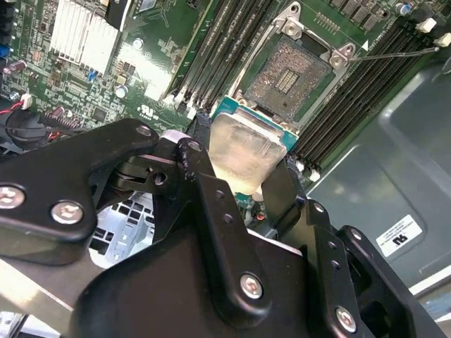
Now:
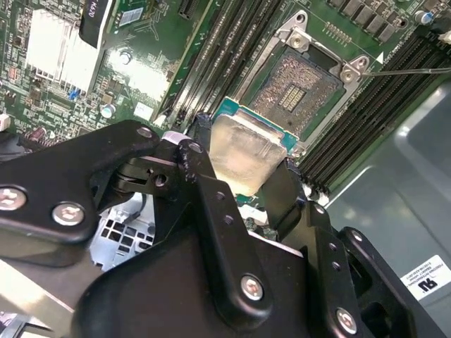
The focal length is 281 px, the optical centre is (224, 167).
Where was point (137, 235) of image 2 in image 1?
[143, 210]
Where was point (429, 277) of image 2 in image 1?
[401, 233]
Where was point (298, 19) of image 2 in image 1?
[292, 9]
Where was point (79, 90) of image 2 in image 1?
[96, 72]
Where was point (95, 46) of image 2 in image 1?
[118, 29]
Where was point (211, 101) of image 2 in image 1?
[214, 84]
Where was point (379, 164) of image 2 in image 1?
[365, 143]
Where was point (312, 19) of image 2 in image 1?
[305, 9]
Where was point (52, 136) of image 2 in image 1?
[69, 114]
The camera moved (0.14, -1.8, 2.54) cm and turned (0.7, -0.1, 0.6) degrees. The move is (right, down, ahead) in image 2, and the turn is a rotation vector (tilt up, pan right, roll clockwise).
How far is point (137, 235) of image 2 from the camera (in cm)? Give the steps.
Same point in image 1: (143, 210)
Lens distortion: small
Without the rotation = (143, 210) rotated by (-0.7, 0.1, -0.6) degrees = (144, 214)
Parallax in y = 214 − 235 = -21 px
Pixels from centre = 214 − 167 = 47 px
Depth = (focal length × move down − pixels from centre × move ahead) / parallax = (281 × (-1.8) − 47 × 2.54) / (-21) = (-505.8 − 119.38) / (-21) = -625.18 / (-21) = 29.8 cm
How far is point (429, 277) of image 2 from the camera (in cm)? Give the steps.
Same point in image 1: (401, 233)
Lens distortion: small
Without the rotation = (401, 233) rotated by (-0.7, 0.1, -0.6) degrees = (403, 235)
Parallax in y = 235 − 277 = -42 px
Pixels from centre = 235 − 167 = 68 px
Depth = (focal length × move down − pixels from centre × move ahead) / parallax = (281 × (-1.8) − 68 × 2.54) / (-42) = (-505.8 − 172.72) / (-42) = -678.52 / (-42) = 16.2 cm
